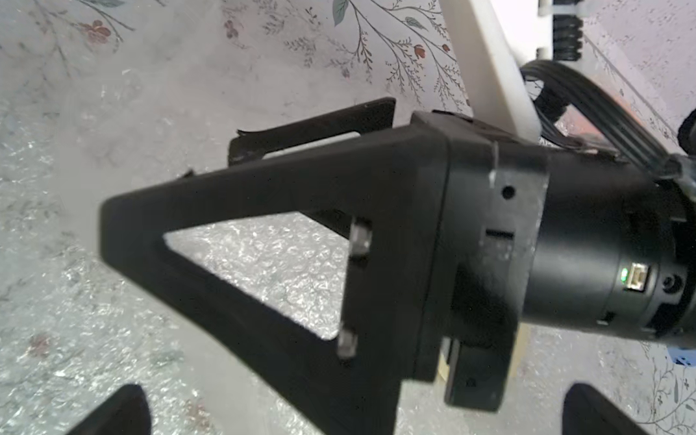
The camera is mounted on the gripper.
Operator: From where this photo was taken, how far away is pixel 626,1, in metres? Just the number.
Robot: 0.576
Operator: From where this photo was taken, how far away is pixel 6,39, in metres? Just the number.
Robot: 0.249
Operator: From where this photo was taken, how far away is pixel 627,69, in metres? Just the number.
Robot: 0.625
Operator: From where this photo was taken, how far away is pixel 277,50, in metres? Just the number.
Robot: 0.332
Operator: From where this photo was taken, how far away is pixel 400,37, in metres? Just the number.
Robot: 0.398
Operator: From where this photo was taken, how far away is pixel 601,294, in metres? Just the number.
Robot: 0.108
